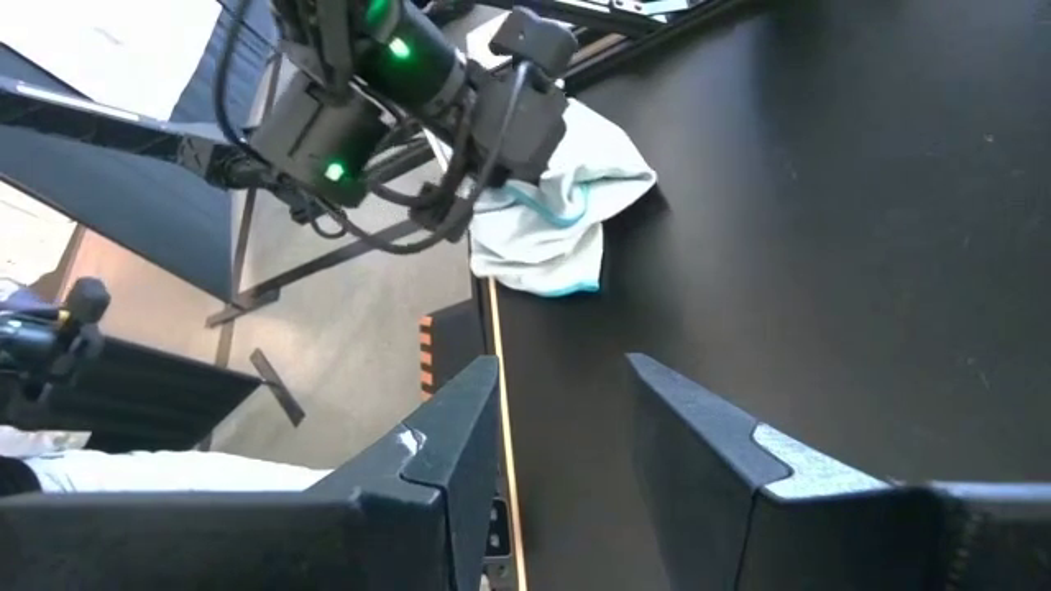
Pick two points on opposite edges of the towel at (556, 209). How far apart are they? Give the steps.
Physical span: about 17.9 cm
Opposite edges: (514, 288), (605, 119)
Span in the image = sqrt((605 - 514)^2 + (288 - 119)^2) = 192 px
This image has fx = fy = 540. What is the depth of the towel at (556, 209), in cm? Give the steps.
Distance from the camera = focal length * physical span / span in the image = 540 * 17.9 / 192 = 50.3 cm
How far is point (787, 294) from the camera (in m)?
0.388
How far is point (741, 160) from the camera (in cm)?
44.8
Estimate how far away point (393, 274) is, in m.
1.839
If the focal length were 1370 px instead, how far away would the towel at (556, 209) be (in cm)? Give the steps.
Distance from the camera = focal length * physical span / span in the image = 1370 * 17.9 / 192 = 127.7 cm
